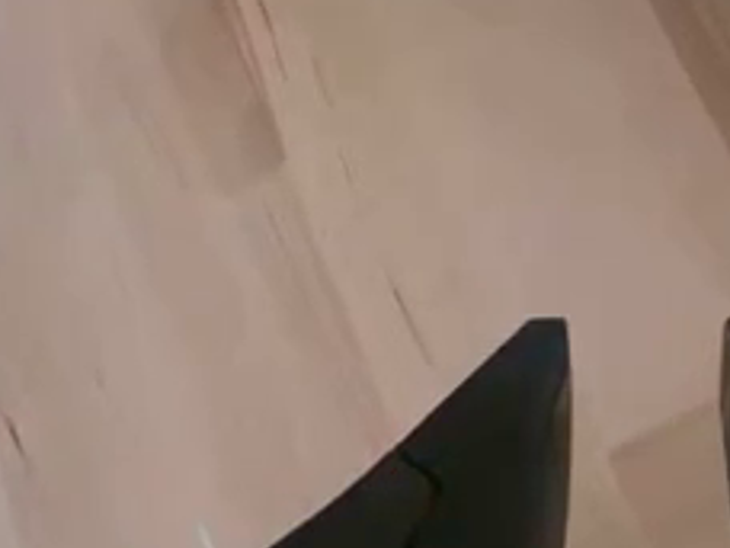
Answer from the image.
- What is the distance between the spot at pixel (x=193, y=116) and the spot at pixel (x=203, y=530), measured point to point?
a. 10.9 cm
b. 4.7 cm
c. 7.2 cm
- a
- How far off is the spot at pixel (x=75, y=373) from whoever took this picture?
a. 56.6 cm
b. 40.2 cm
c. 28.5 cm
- c
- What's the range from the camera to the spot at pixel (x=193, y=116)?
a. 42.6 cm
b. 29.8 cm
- b
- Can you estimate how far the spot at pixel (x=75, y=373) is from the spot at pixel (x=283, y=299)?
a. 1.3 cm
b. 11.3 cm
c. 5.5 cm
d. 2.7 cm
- c
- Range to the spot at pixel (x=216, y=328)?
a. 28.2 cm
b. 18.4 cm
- a
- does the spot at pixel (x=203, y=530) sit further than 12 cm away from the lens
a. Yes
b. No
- a
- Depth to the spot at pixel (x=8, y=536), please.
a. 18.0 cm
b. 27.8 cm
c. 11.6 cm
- b
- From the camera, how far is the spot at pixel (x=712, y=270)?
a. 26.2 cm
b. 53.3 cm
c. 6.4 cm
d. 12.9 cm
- a
